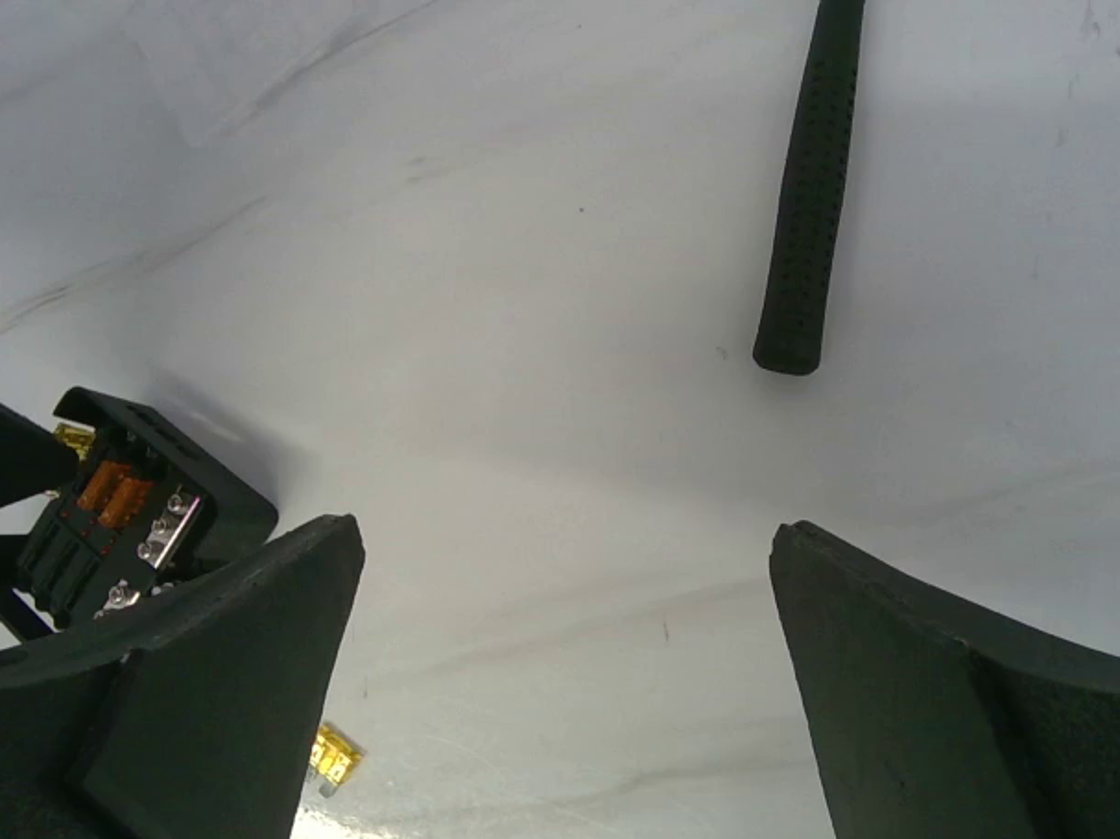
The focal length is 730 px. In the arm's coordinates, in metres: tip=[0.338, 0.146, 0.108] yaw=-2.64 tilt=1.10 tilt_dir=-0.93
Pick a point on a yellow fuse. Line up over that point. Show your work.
Yellow fuse: at (338, 756)
Going straight down, the gripper lands at: (636, 559)
Offset right in the picture ≈ -0.107 m
Offset up in the picture ≈ -0.068 m
Picture right, in the arm's axes = (cos(yaw), sin(yaw)) = (cos(-2.64), sin(-2.64)) = (-0.877, -0.481)
Picture up, in the arm's axes = (-sin(yaw), cos(yaw)) = (0.481, -0.877)
Move = offset right × picture right + offset up × picture up = -0.107 × (-0.877, -0.481) + (-0.068) × (0.481, -0.877) = (0.061, 0.111) m
New position = tip + move = (0.338, 0.146) + (0.061, 0.111) = (0.399, 0.257) m
Length of the move = √(0.061² + 0.111²) = 0.127 m
Lined up already (within 0.02 m)? 0.127 ≥ 0.02, so no
